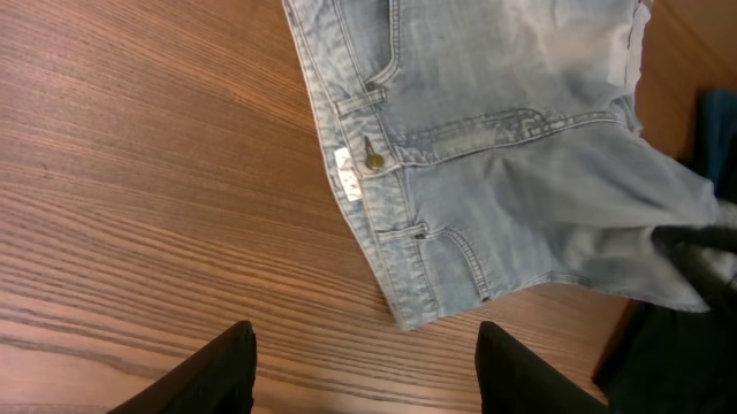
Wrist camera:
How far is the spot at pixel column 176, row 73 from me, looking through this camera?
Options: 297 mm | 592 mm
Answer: 297 mm
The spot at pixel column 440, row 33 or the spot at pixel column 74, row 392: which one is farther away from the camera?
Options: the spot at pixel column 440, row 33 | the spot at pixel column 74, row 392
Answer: the spot at pixel column 440, row 33
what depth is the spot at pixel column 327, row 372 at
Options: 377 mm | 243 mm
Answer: 377 mm
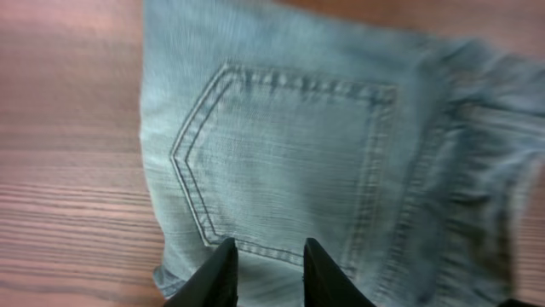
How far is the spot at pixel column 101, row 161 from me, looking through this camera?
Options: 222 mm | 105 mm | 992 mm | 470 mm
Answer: 222 mm
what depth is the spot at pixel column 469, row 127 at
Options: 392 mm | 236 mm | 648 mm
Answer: 236 mm
